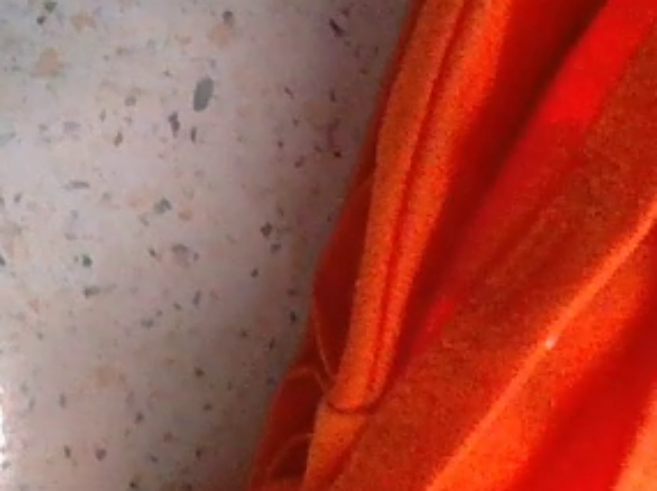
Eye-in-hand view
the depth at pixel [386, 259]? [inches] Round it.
5
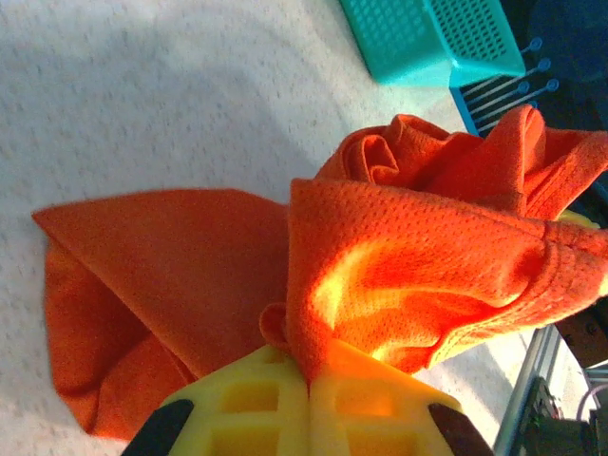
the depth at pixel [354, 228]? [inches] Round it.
3
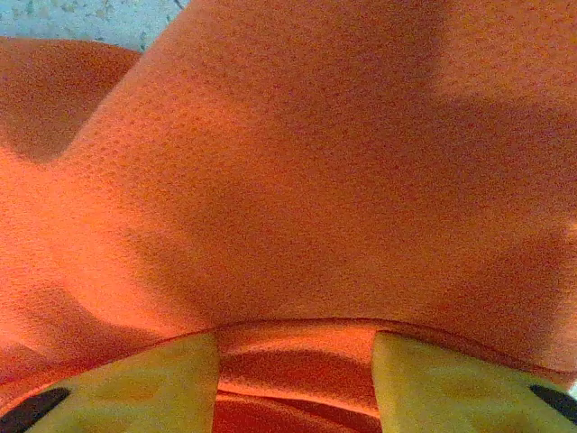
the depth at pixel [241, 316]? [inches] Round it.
4
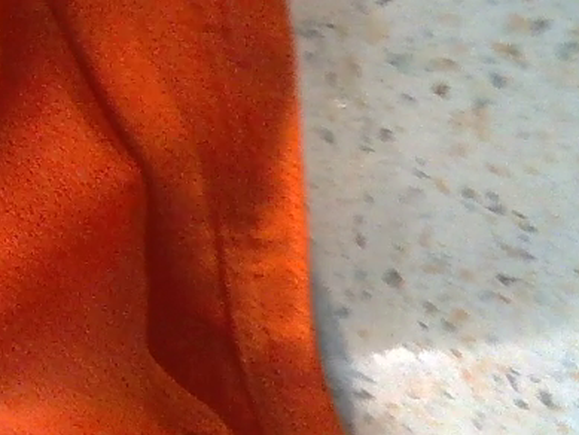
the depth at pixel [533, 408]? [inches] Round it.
4
